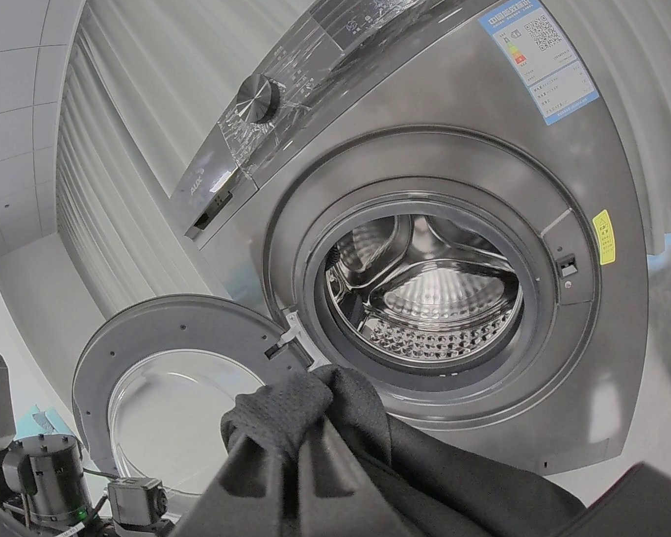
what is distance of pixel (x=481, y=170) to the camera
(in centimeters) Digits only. 23.1
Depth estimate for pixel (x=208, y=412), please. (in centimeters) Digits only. 32.0
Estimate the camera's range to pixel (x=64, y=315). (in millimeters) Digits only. 2222
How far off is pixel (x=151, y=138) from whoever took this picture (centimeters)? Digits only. 99.2
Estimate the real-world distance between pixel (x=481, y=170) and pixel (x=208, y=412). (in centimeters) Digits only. 46.2
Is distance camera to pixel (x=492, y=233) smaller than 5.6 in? No.
